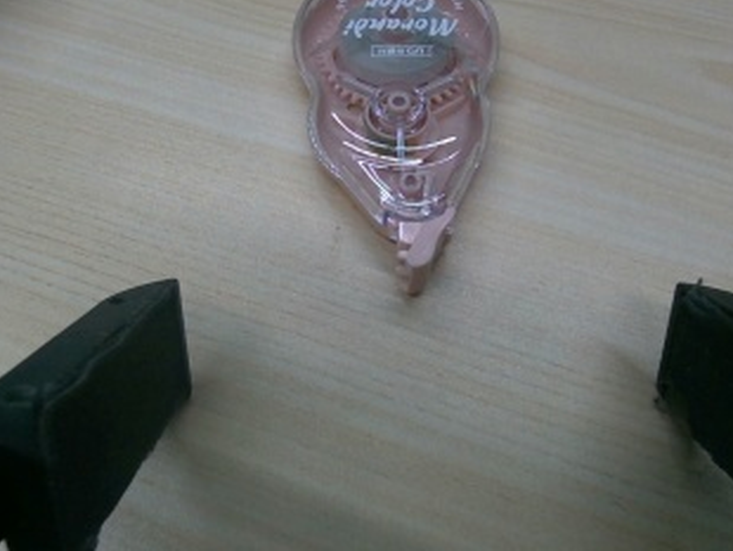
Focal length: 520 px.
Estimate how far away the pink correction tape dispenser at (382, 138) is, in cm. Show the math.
Real size ~ 4.0 cm
Edges: (310, 138), (485, 138)
Apparent size = 485 - 310 = 175 px
Depth = focal length * real size / apparent size = 520 * 4.0 / 175 = 11.9 cm
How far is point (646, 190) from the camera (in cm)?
12.2
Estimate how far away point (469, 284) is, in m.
0.111
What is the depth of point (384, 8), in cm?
12.8
